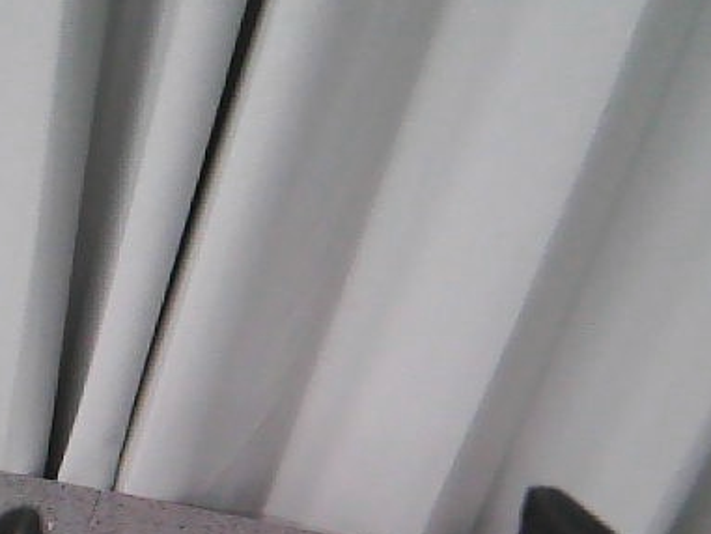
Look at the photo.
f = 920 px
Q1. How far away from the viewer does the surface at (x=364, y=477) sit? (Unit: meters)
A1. The depth is 0.687 m.

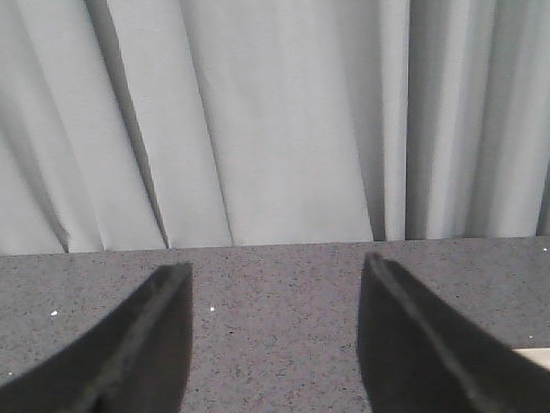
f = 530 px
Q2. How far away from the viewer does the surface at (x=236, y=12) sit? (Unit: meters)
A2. The depth is 0.582 m.

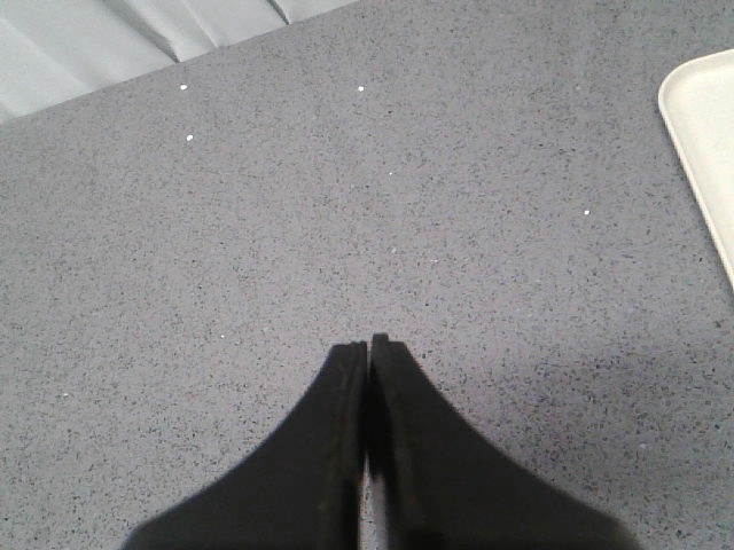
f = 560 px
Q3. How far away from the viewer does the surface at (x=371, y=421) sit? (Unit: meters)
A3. The depth is 0.110 m.

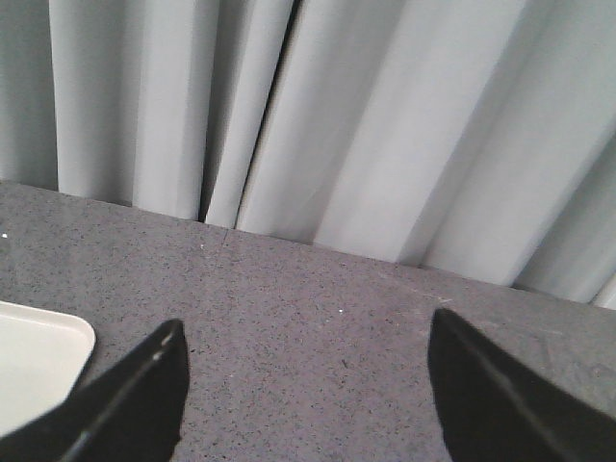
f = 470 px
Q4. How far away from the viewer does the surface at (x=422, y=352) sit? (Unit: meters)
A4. The depth is 0.553 m.

